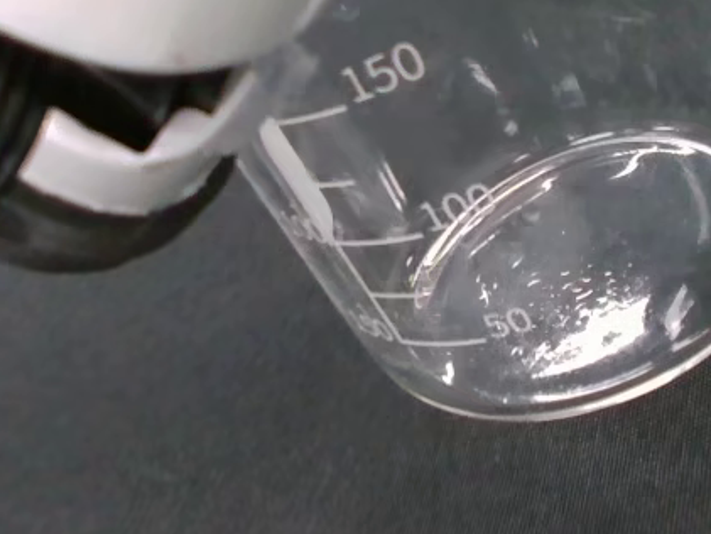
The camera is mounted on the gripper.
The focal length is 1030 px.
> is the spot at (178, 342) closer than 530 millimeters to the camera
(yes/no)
Yes.
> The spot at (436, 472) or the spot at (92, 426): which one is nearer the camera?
The spot at (436, 472).
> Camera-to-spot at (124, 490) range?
219 millimeters.
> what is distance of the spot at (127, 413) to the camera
237 millimeters.
